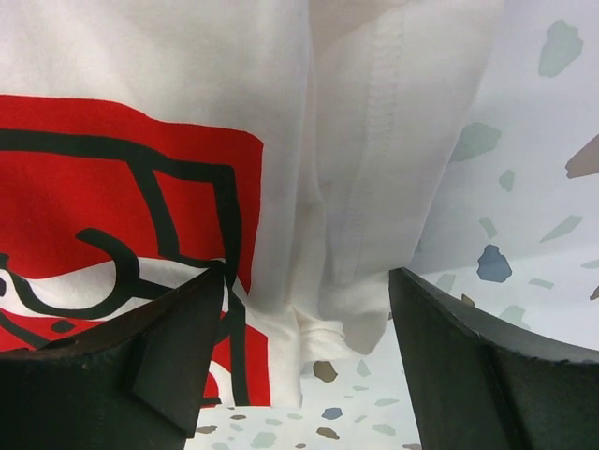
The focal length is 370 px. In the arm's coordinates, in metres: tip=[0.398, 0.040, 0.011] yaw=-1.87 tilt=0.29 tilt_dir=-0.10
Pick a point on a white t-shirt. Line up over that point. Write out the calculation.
White t-shirt: at (273, 138)
Spot straight below the gripper: (303, 275)
Offset right in the picture ≈ -0.007 m
Offset up in the picture ≈ 0.062 m
Picture right, in the arm's axes = (cos(yaw), sin(yaw)) = (cos(-1.87), sin(-1.87)) = (-0.295, -0.956)
Picture up, in the arm's axes = (-sin(yaw), cos(yaw)) = (0.956, -0.295)
Move = offset right * picture right + offset up * picture up = -0.007 * (-0.295, -0.956) + 0.062 * (0.956, -0.295) = (0.061, -0.012) m
New position = tip + move = (0.398, 0.040) + (0.061, -0.012) = (0.459, 0.028) m
Distance to move = sqrt(0.061^2 + (-0.012)^2) = 0.062 m
Already lined up (within 0.02 m)? 0.062 >= 0.02, so no
